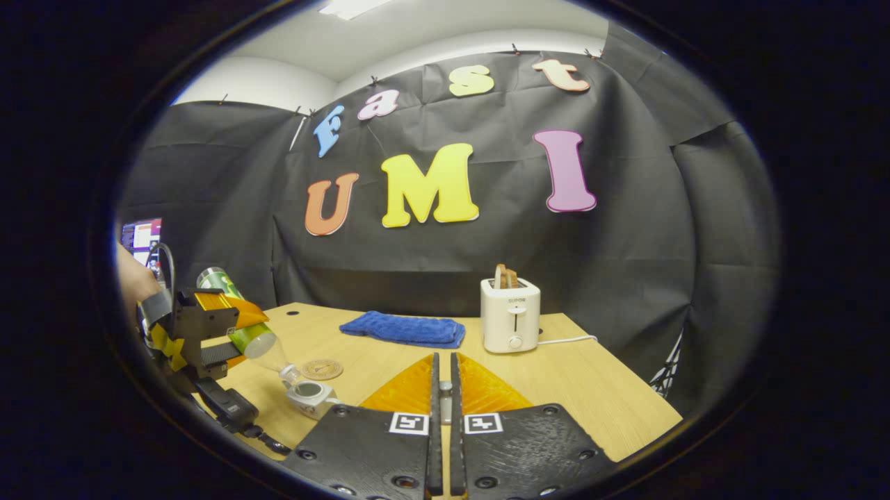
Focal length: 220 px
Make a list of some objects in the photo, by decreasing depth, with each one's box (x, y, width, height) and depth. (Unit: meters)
- blue letter: [314, 105, 30, 53]; 0.928 m
- orange letter: [305, 173, 54, 63]; 0.876 m
- yellow letter: [382, 143, 97, 85]; 0.699 m
- blue towel: [339, 311, 126, 38]; 0.544 m
- purple letter: [533, 130, 63, 82]; 0.544 m
- white toaster: [480, 278, 60, 75]; 0.426 m
- round wooden coaster: [300, 359, 43, 22]; 0.348 m

